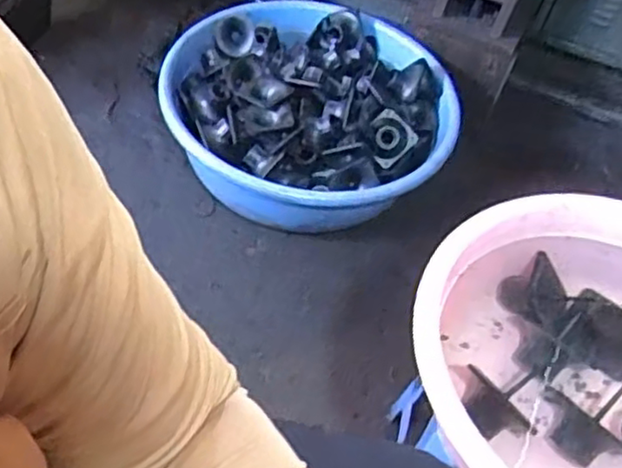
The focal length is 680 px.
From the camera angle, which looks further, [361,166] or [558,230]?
[361,166]

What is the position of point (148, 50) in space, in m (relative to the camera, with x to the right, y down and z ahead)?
(-0.461, -0.515, 1.873)

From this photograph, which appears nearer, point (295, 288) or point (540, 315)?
point (540, 315)

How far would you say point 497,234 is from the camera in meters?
0.842

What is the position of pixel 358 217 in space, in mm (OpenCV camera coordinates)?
(88, -32, 1392)

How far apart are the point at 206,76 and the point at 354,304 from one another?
23.36 inches

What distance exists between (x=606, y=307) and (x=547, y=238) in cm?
10.6

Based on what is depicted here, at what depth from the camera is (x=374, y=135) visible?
142.3 cm

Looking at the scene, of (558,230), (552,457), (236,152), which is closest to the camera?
(552,457)

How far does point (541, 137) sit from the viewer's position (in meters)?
1.899

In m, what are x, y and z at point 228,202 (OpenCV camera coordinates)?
(-0.178, -0.066, 1.404)

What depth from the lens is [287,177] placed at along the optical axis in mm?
1379

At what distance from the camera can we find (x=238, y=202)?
1.388 m

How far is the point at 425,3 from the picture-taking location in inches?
71.87

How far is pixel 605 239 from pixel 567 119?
109.8cm

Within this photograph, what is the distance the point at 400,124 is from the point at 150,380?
4.058 feet

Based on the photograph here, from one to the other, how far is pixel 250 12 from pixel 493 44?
22.67 inches

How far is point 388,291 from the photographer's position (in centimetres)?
140.3

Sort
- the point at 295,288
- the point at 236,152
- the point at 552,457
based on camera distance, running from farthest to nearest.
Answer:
the point at 295,288, the point at 236,152, the point at 552,457

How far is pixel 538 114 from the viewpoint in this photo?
1876 mm

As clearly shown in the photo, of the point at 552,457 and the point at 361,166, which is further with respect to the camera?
the point at 361,166

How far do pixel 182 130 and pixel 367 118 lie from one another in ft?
1.242

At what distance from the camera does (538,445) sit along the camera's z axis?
0.755 m
